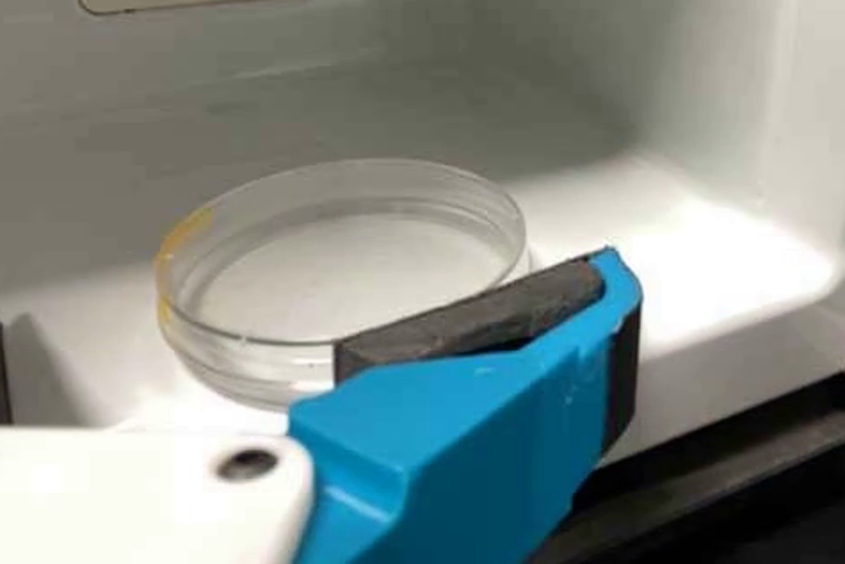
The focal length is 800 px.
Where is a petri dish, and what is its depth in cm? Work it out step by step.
Pixel: (312, 255)
Edge pixels: (177, 350), (471, 174)
Apparent span = sqrt((471 - 177)^2 + (350 - 174)^2) = 343 px
Actual span: about 9.7 cm
Depth = focal length * actual span / apparent span = 800 * 9.7 / 343 = 22.6 cm
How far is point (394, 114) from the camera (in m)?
0.364
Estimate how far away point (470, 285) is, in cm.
21.8
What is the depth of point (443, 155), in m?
0.319
